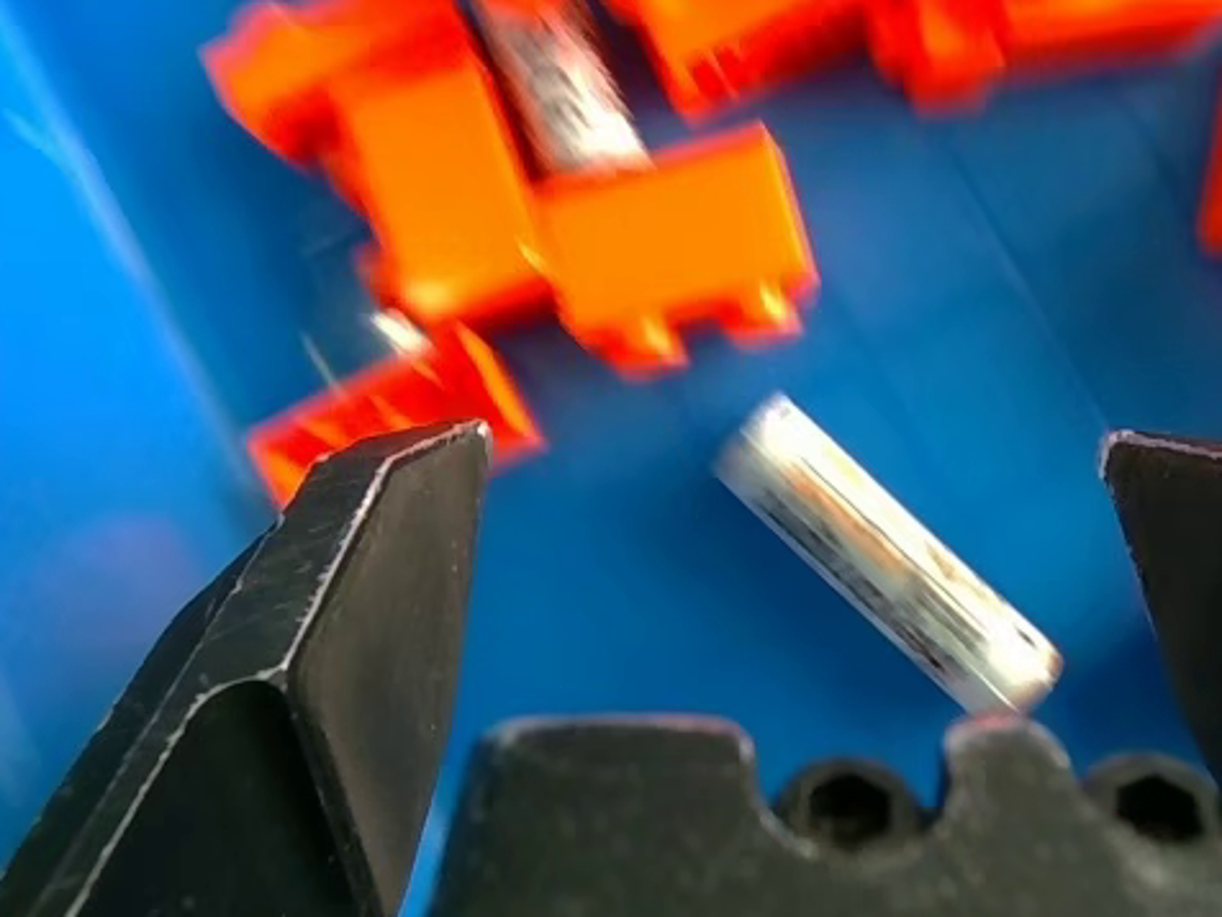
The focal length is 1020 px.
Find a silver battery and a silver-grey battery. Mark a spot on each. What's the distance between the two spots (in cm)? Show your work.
Silver battery: pixel (542, 50), depth: about 12.3 cm
Silver-grey battery: pixel (935, 610), depth: about 12.0 cm
Difference in the image plane: about 8.3 cm
Depth difference = 12.3 - 12.0 = 0.3 cm
Distance = sqrt(difference in the image plane^2 + depth difference^2) = sqrt(8.3^2 + 0.3^2) = 8.3 cm
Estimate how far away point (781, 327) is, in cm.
13.3
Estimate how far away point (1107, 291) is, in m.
0.134
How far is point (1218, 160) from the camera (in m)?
0.134
